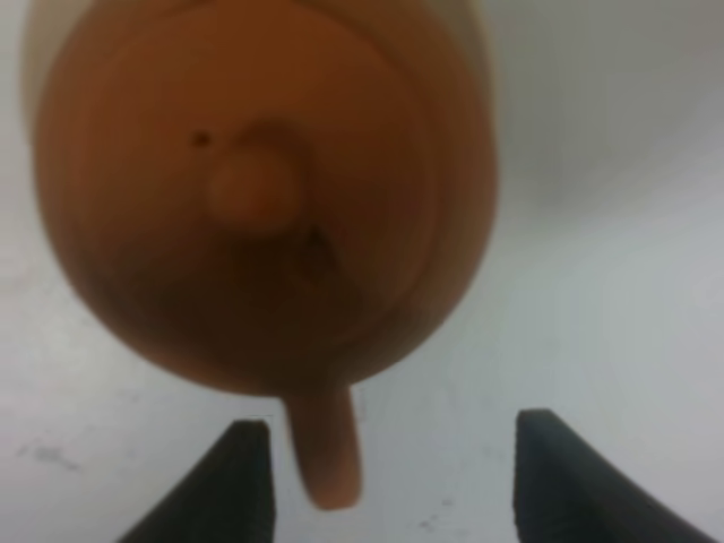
<question>Give the depth of the brown teapot at pixel 261,192 relative to the camera. A rough figure will do.</question>
<answer>4 in</answer>
<question>How far away from the viewer does pixel 208,315 sit? A rough figure will do.</question>
<answer>4 in</answer>
<question>Can you tell how far pixel 373,128 is from the camera? A rough figure will do.</question>
<answer>4 in</answer>
